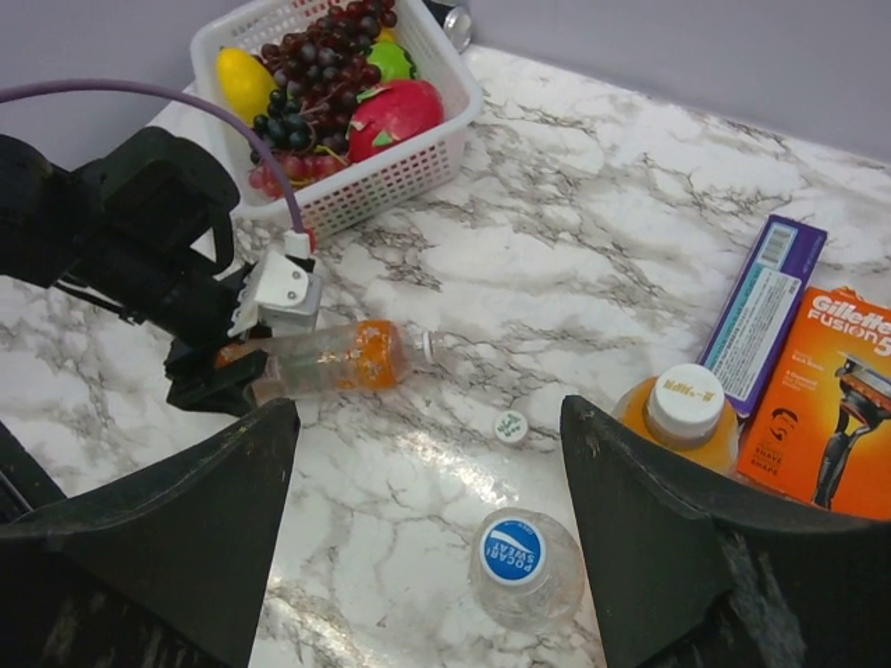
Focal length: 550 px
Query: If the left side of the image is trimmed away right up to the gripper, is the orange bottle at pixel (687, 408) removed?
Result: no
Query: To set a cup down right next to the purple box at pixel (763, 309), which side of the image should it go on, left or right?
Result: right
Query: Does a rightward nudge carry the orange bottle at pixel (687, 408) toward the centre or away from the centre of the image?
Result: away from the centre
